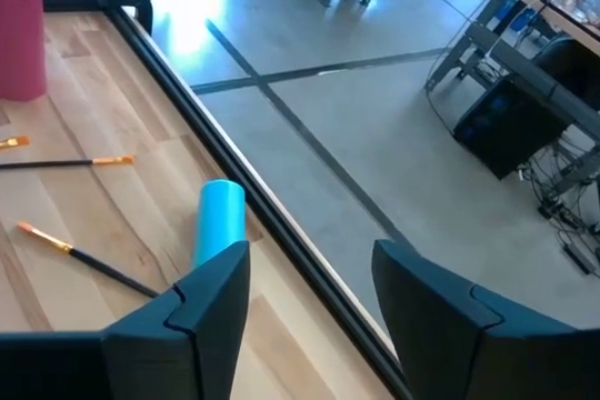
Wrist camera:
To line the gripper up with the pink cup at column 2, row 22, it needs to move 279 millimetres left.
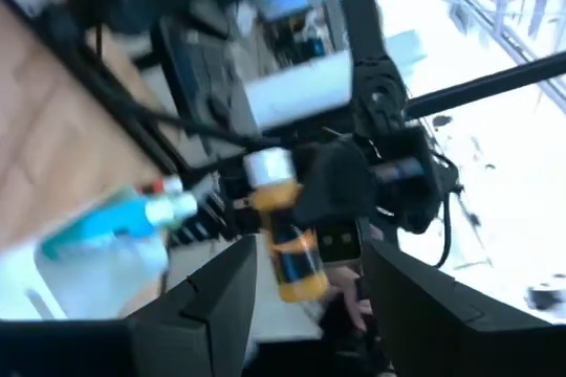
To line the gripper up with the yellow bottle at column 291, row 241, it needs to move 3 millimetres left.
